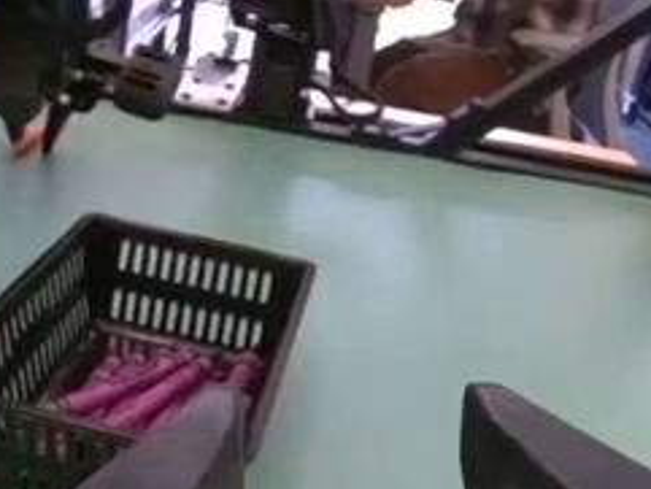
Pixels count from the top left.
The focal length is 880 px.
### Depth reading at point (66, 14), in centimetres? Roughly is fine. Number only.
51

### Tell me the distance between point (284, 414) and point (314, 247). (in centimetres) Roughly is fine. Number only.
19

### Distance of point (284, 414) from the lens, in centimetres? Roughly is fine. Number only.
39

